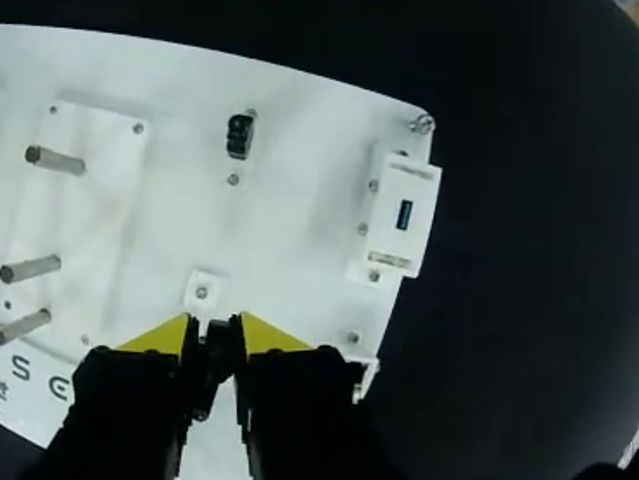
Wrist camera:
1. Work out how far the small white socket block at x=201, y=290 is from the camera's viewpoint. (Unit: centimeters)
16.4 centimeters.
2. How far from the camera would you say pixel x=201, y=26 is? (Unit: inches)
6.4 inches.
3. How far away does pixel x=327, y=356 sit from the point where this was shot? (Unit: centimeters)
8.8 centimeters.
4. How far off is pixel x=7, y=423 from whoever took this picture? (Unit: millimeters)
149 millimeters.
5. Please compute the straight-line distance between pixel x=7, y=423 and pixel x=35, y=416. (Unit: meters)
0.031 meters.
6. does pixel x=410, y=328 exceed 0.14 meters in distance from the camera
Yes.
